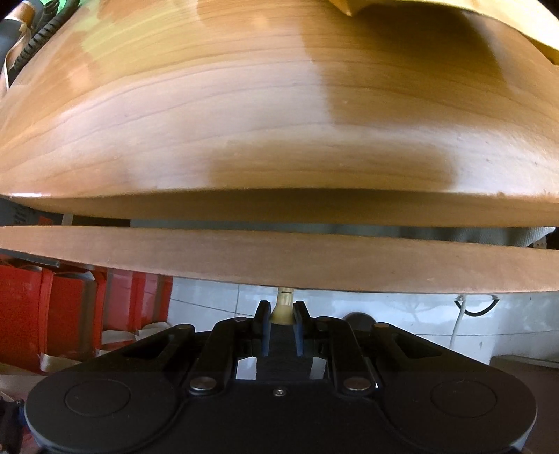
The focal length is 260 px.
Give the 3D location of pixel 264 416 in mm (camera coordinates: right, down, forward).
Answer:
(-3, 36, 47)

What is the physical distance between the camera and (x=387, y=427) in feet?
0.135

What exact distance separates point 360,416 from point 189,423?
36 mm

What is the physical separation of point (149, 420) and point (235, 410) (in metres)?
0.019

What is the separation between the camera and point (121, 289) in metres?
0.461

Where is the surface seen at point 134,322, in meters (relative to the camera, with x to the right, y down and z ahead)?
(-0.311, 0.169, 0.493)

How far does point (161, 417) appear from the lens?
0.043 m

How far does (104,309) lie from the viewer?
40.6 cm

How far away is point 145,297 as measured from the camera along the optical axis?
0.538 m

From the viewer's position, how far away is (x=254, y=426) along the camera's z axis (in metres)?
0.044

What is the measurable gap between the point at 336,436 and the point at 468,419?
1.16 inches

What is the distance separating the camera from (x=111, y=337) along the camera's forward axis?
0.413m

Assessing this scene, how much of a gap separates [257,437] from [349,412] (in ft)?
0.067

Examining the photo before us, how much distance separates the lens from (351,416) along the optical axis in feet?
0.150

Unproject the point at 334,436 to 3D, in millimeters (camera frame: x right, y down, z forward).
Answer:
(11, 38, 41)

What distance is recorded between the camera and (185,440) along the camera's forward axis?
0.039 meters
